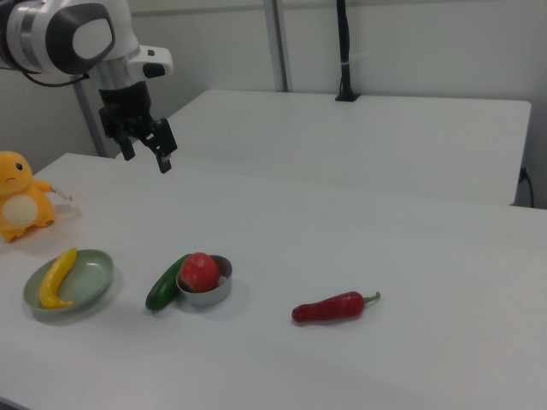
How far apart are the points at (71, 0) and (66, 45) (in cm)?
6.5
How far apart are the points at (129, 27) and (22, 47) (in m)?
0.161
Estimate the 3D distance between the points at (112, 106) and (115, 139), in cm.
11.2
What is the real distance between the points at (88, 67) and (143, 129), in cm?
16.6
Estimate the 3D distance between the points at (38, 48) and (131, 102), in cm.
17.8
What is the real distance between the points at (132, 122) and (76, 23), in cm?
22.0
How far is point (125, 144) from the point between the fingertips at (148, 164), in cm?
5.5
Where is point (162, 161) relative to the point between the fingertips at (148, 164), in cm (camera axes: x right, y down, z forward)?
3.6, -0.1, -4.5
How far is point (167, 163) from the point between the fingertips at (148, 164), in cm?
5.9
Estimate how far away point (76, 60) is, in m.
0.690
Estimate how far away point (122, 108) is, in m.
0.831
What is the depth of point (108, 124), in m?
0.919
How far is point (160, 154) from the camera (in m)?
0.883
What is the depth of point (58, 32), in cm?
66.6
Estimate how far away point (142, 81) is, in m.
0.844
